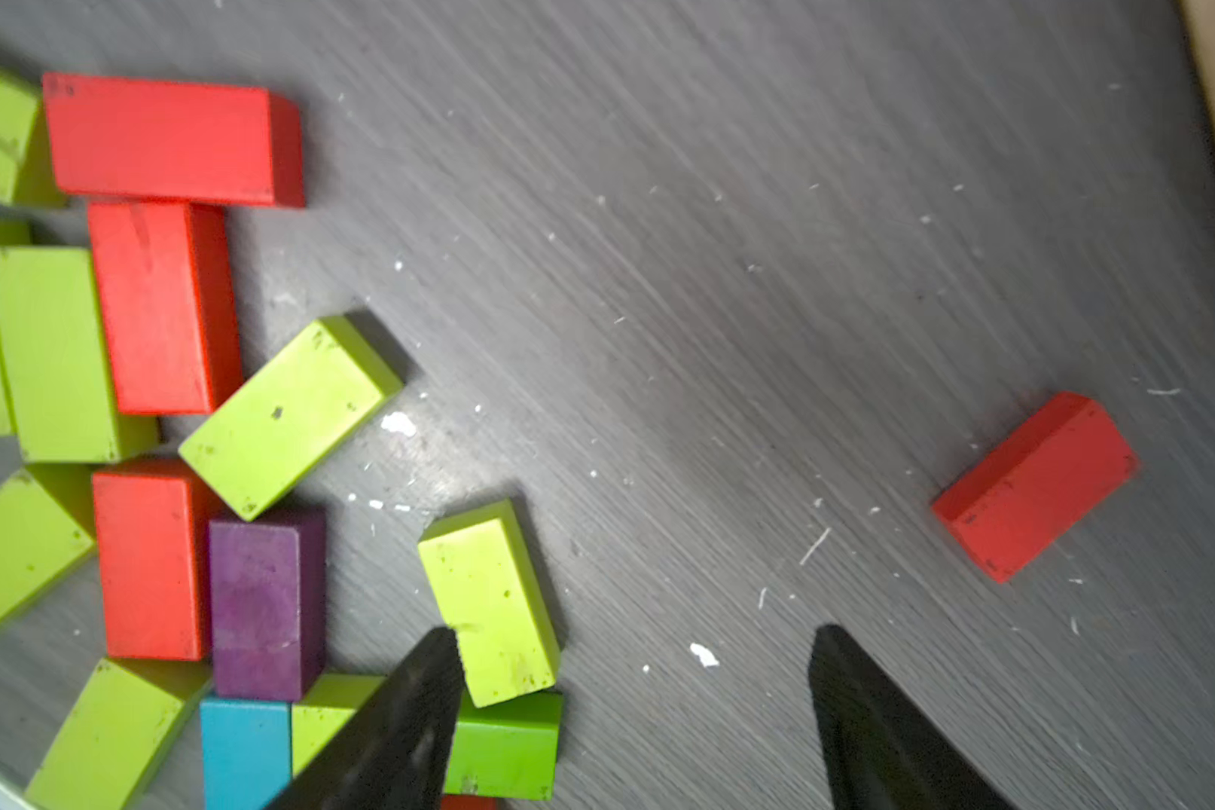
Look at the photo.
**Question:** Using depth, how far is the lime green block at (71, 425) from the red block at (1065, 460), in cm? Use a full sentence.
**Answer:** The lime green block at (71, 425) and the red block at (1065, 460) are 31.7 centimetres apart.

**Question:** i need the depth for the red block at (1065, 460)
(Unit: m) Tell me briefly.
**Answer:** The red block at (1065, 460) sits 0.168 metres from the camera.

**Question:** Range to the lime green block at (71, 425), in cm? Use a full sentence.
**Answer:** From where the picture was taken, the lime green block at (71, 425) is about 15.5 centimetres away.

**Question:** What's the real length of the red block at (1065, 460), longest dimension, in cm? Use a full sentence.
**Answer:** At full length, the red block at (1065, 460) measures close to 6.2 centimetres.

